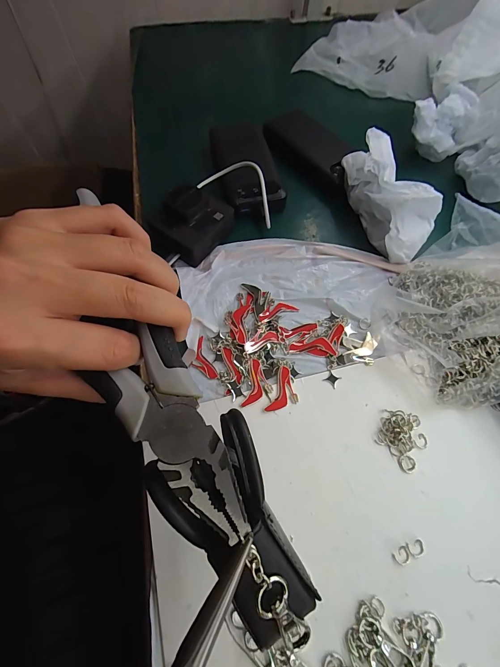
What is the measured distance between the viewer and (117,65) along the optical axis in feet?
2.216

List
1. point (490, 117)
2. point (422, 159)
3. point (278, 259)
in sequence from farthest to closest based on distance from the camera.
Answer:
point (422, 159)
point (490, 117)
point (278, 259)

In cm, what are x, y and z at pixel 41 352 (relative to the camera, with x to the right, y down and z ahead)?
(-7.9, 0.7, 11.6)

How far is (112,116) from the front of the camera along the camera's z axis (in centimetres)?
79.3

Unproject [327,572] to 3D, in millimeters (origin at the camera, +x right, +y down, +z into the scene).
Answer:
(58, 180, 231)

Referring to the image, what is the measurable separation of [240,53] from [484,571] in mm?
919

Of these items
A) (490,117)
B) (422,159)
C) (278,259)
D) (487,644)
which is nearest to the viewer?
(487,644)

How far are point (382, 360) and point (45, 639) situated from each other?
0.356 metres

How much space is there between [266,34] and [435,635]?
0.954 m

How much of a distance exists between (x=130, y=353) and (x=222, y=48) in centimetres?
79.3

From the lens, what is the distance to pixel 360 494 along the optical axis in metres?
0.256

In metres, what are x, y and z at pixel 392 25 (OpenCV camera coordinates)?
(0.230, -0.494, 0.492)

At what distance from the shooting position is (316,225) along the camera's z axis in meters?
0.424

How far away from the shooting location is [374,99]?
0.515 metres

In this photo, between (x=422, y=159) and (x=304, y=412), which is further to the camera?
(x=422, y=159)

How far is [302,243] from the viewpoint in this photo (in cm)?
36.1

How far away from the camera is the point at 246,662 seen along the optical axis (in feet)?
0.686

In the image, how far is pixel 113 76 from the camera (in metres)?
0.695

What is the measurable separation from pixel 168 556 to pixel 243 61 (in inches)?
35.12

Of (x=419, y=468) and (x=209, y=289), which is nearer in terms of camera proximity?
(x=419, y=468)

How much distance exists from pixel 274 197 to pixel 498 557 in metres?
0.402

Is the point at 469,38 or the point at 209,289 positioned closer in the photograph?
the point at 209,289

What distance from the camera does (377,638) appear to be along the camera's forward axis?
0.691ft
